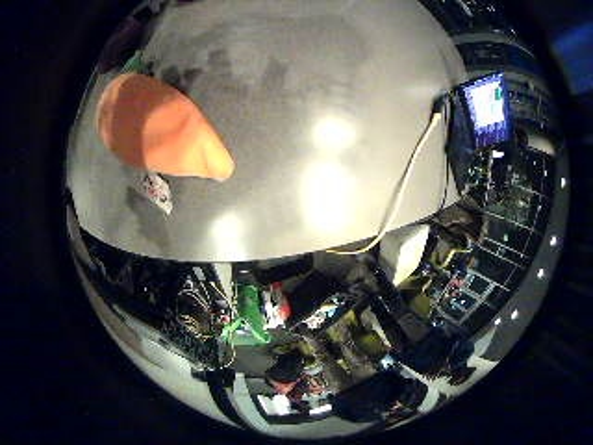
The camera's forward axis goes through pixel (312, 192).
The segment joining the spot at pixel (x=214, y=191) and the spot at pixel (x=378, y=225) has a length of 21 centimeters.
The segment joining the spot at pixel (x=236, y=102) and the spot at pixel (x=365, y=223) has a length of 20 centimeters.
The segment joining the spot at pixel (x=347, y=123) and the spot at pixel (x=251, y=269) has a length of 100 centimeters.
From where the picture was taken, the spot at pixel (x=347, y=123) is about 14 centimeters away.
The distance from the camera to the spot at pixel (x=214, y=191) is 10 centimeters.
